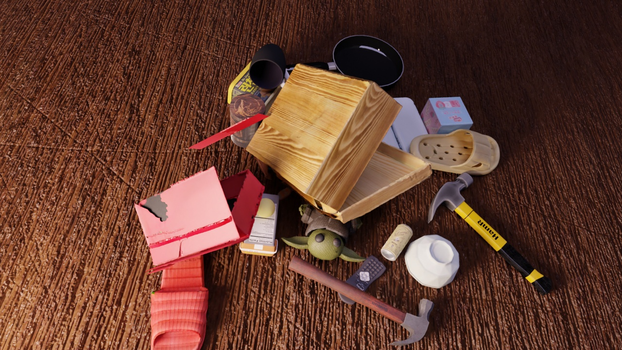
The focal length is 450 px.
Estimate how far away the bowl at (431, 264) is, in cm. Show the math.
Opposite edges: (404, 261), (459, 261)
Actual size: about 11.7 cm
Size in the image = 459 - 404 = 55 px
Depth = focal length * actual size / size in the image = 450 * 11.7 / 55 = 95.7 cm
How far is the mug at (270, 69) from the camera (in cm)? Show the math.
Opposite edges: (268, 43), (268, 89)
Actual size: about 11.2 cm
Size in the image = 89 - 43 = 46 px
Depth = focal length * actual size / size in the image = 450 * 11.2 / 46 = 109.6 cm
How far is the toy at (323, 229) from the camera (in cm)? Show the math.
Opposite edges: (281, 238), (363, 261)
Actual size: about 18.1 cm
Size in the image = sqrt((363 - 281)^2 + (261 - 238)^2) = 85 px
Depth = focal length * actual size / size in the image = 450 * 18.1 / 85 = 95.8 cm
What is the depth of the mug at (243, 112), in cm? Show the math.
Opposite edges: (253, 94), (232, 141)
Actual size: about 12.3 cm
Size in the image = sqrt((253 - 232)^2 + (141 - 94)^2) = 51 px
Depth = focal length * actual size / size in the image = 450 * 12.3 / 51 = 108.5 cm
